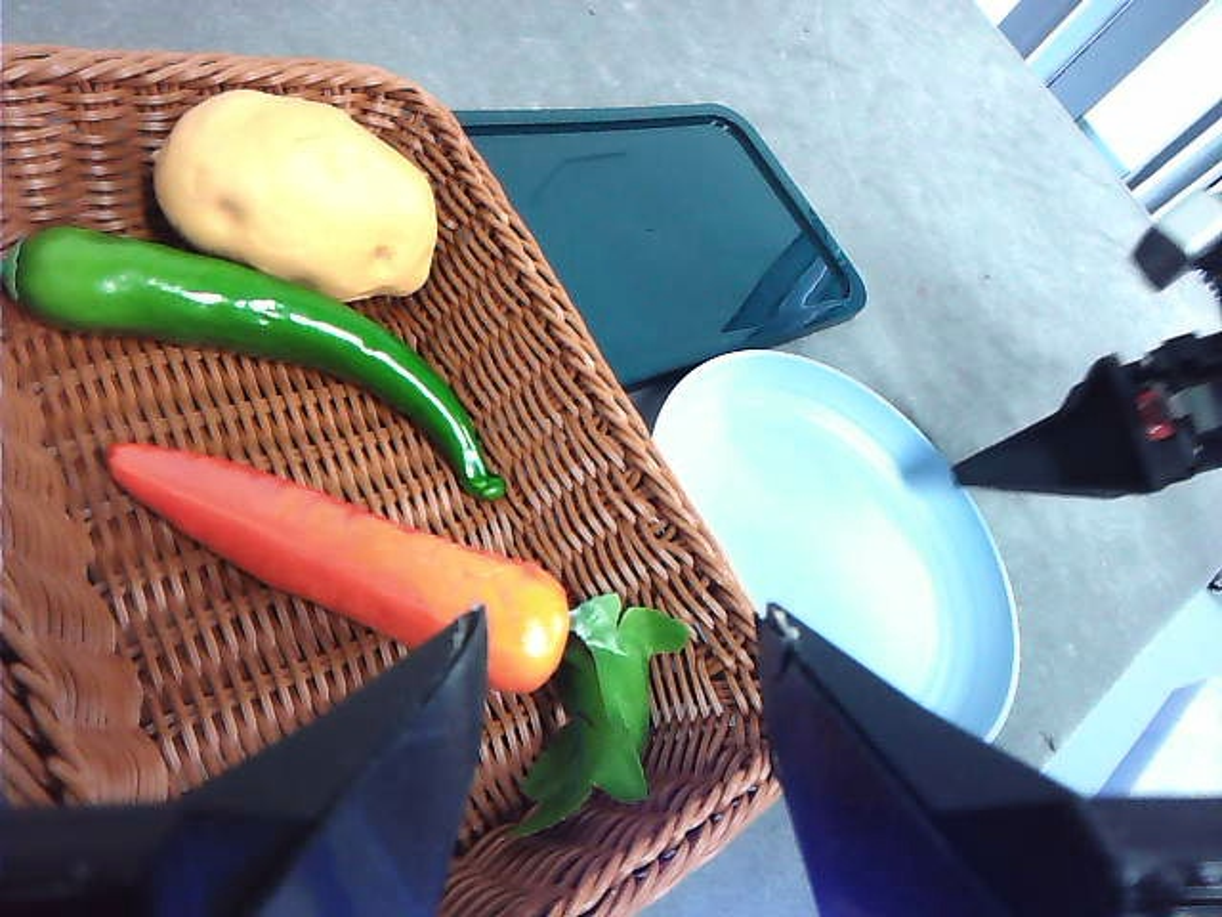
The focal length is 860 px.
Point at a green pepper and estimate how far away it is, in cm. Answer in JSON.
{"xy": [251, 318], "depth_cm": 27.8}
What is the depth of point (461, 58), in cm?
46.1
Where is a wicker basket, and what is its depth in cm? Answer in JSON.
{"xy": [631, 535], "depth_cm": 29.7}
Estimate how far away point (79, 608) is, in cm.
22.0
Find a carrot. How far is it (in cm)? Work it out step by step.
Position in the image: (335, 562)
Edges: (123, 444), (567, 650)
Apparent size = sqrt((567 - 123)^2 + (650 - 444)^2) = 489 px
Real size ≈ 13.9 cm
Depth = focal length * real size / apparent size = 860 * 13.9 / 489 = 24.4 cm
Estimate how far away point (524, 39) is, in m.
0.499
